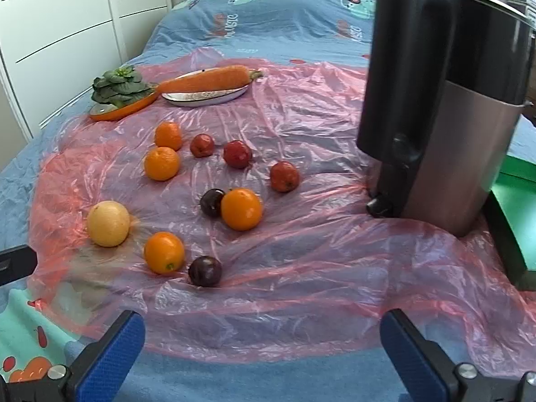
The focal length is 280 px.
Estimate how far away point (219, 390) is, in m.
0.167
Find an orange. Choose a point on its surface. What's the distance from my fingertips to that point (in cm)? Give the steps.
Where the fingertips would meet: pixel (264, 306), depth ≈ 12.9 cm
Orange: pixel (242, 209), depth ≈ 26.0 cm
Ahead = object depth - fingertip depth = 26.0 - 12.9 = 13.1 cm
Right of the fingertips ≈ -2.0 cm
Down from the fingertips ≈ -5.6 cm
Straight-line distance = sqrt(ahead^2 + right^2 + down^2) = sqrt(13.1^2 + (-2.0)^2 + (-5.6)^2) = 14.4 cm
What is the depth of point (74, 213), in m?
0.291
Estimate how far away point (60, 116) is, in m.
0.563
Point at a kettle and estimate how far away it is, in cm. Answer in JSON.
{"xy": [451, 60], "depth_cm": 13.6}
